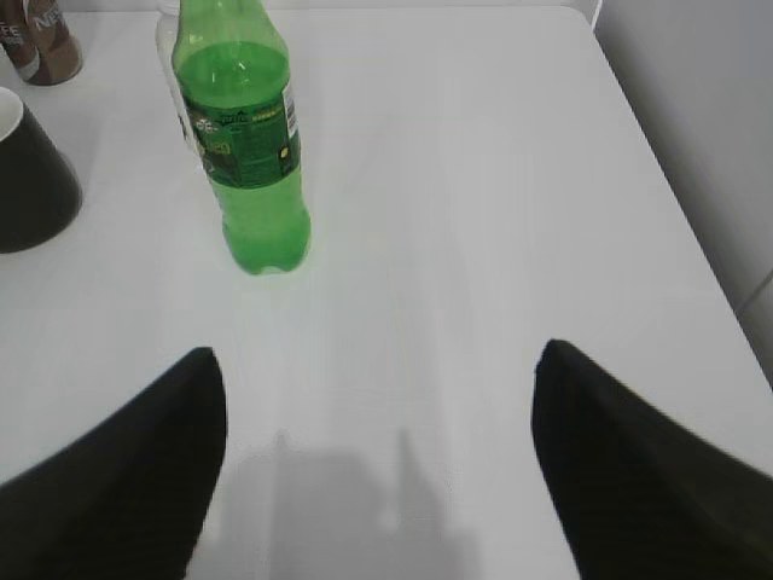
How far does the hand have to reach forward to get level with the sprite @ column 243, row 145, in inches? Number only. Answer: 8.0
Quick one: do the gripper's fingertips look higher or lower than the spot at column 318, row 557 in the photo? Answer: Higher
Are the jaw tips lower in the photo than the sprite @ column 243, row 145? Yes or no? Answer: Yes
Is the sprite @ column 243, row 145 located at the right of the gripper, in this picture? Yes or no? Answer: No
